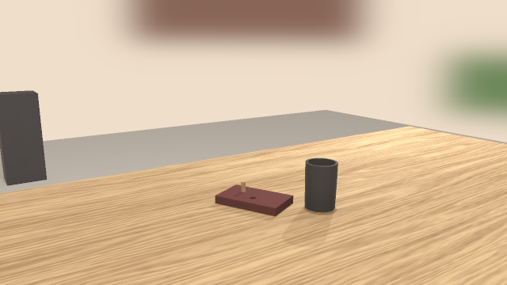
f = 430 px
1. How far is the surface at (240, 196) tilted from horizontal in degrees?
~2 degrees
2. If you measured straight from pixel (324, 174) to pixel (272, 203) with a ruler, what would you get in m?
~0.07 m
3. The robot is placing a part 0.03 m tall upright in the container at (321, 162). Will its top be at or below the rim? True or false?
true
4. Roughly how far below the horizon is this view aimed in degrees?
~13 degrees
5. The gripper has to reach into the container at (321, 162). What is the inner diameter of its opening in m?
~0.03 m
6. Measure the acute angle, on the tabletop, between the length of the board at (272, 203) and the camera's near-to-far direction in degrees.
~61 degrees
